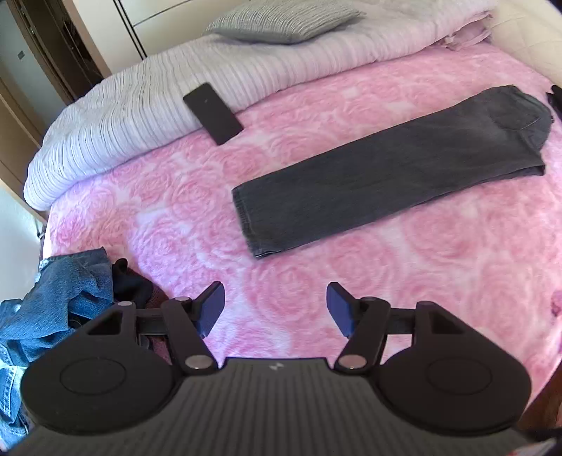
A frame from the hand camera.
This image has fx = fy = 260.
lens-to-spot at [485, 132] distance (centimetres):
41.6
the spot at [297, 247] depth (from camera) (centimetres):
38.1
d(the spot at [352, 113], the spot at [358, 302]) (centimetres):
52.9
estimated depth of the spot at [308, 108] (centimetres):
55.0
true distance the spot at [308, 108] to the spot at [406, 59] (centimetres):
45.0
